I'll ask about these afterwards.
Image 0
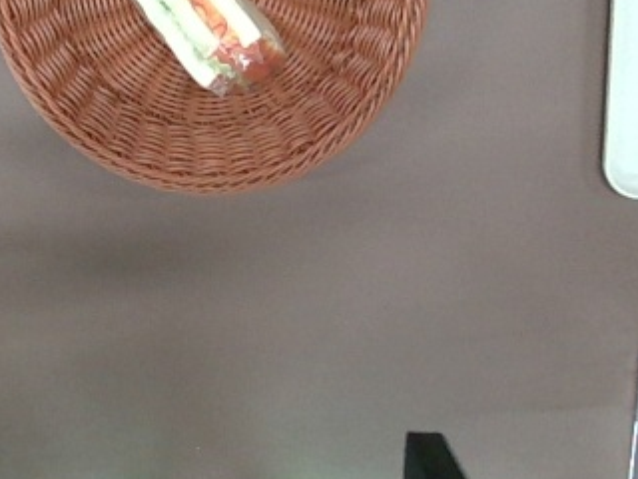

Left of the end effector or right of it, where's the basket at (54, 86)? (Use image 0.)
left

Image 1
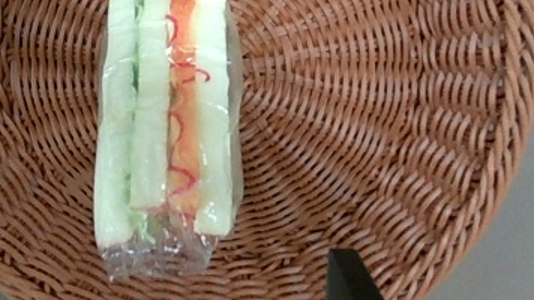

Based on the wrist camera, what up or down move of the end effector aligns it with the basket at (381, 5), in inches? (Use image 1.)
2.5 in up

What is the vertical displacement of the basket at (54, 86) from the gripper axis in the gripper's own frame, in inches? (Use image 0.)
2.5 in up

